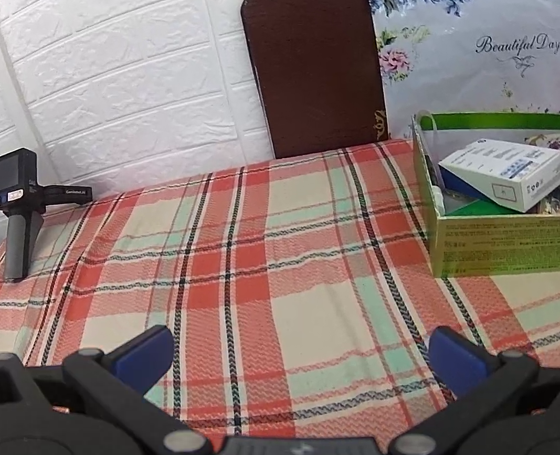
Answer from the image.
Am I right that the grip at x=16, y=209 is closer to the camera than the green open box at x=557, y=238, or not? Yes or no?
no

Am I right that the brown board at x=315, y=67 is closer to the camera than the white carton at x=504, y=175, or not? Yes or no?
no

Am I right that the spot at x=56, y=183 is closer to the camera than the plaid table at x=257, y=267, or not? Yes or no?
no

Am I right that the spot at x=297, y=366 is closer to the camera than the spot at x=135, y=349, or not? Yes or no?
no

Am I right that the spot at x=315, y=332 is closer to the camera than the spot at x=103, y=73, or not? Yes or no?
yes

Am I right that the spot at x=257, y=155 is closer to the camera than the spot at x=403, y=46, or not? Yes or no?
no

